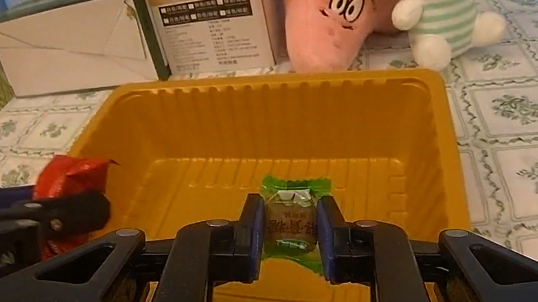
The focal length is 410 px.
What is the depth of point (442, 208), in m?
0.201
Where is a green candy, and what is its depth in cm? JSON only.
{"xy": [292, 216], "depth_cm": 13.2}
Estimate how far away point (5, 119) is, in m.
0.487
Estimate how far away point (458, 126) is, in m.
0.334
